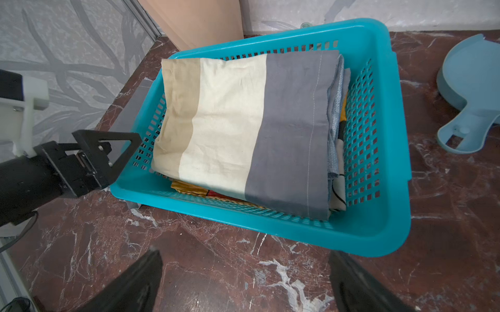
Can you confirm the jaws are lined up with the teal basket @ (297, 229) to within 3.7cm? Nope
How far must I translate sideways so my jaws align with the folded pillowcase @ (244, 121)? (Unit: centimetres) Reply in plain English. 0.4cm to the left to line up with the folded pillowcase.
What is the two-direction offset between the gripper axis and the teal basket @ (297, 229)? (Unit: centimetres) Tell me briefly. Move 4.8cm to the right and 4.2cm down.
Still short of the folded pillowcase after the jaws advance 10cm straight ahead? Yep
